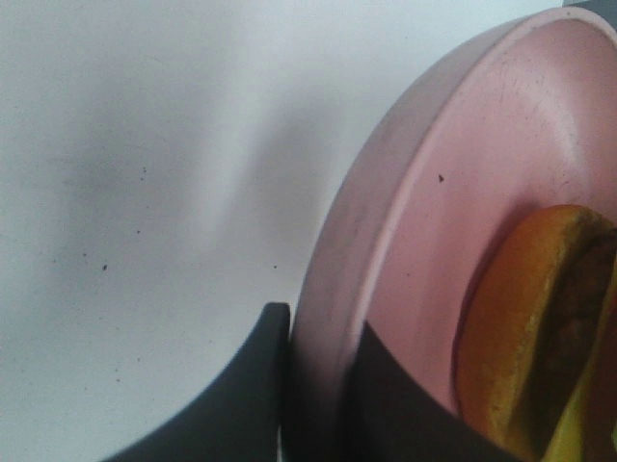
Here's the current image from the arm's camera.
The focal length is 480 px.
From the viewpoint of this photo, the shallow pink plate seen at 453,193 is 14.5 cm away.
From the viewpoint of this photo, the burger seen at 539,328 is 14.3 cm away.
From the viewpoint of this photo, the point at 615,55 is 14.7 cm away.
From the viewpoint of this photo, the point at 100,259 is 18.5 cm away.
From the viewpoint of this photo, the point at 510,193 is 16.1 cm away.
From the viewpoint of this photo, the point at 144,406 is 19.9 cm away.
